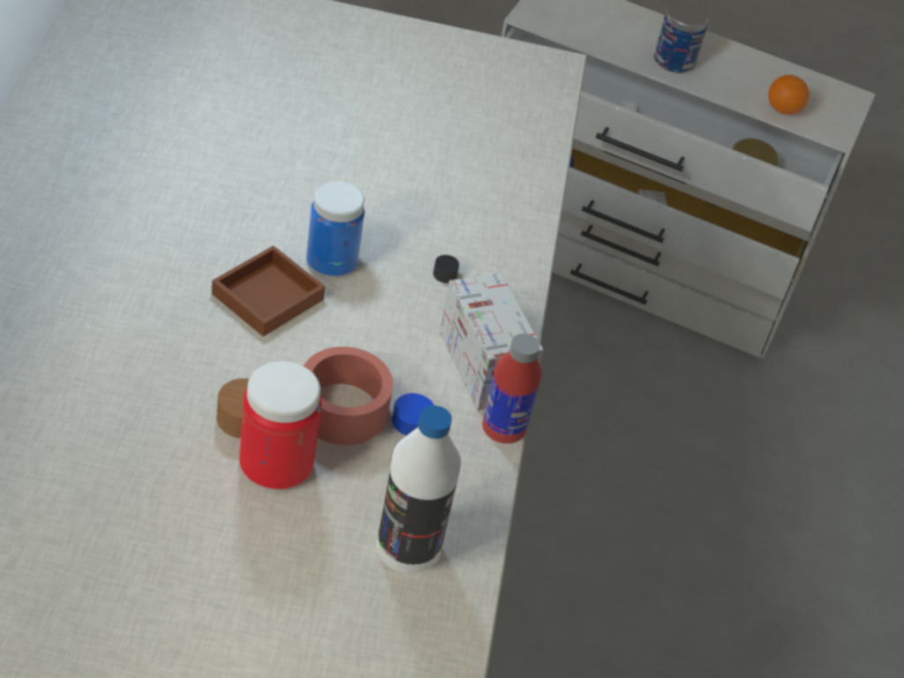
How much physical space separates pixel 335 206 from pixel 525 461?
3.995 feet

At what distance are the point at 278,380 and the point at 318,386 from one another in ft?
0.130

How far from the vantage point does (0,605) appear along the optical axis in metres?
1.471

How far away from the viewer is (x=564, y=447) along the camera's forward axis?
294.2 cm

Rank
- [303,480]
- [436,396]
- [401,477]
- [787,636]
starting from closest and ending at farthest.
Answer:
[401,477] → [303,480] → [436,396] → [787,636]

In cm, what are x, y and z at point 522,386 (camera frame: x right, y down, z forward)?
(7.3, 4.9, 163.7)

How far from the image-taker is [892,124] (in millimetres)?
3824

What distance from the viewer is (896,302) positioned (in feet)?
11.050

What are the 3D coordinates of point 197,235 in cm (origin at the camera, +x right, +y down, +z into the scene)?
(-30.1, -12.3, 185.8)

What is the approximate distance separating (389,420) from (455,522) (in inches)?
5.83

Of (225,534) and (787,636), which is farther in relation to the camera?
(787,636)

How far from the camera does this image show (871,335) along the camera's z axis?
3.284 metres

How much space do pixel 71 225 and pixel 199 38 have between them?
412mm

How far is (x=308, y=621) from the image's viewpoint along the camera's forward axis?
4.946 ft

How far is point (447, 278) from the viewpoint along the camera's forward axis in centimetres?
185.8

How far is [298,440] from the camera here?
1559mm

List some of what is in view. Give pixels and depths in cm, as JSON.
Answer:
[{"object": "cap", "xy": [446, 268], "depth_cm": 185.2}, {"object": "jar", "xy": [280, 425], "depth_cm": 153.9}]

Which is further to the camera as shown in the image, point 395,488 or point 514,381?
point 514,381
